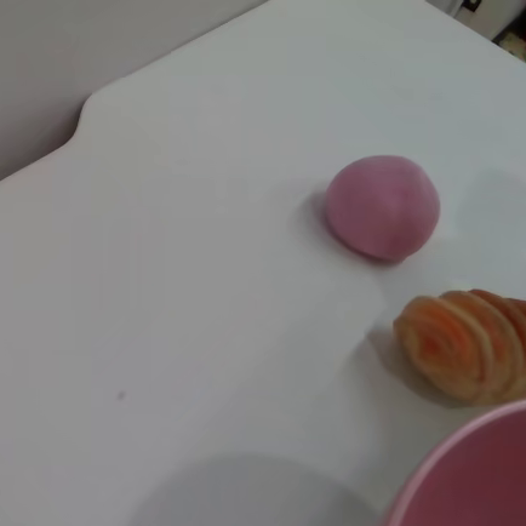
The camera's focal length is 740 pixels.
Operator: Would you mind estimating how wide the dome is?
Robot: 64mm
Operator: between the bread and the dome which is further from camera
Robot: the dome
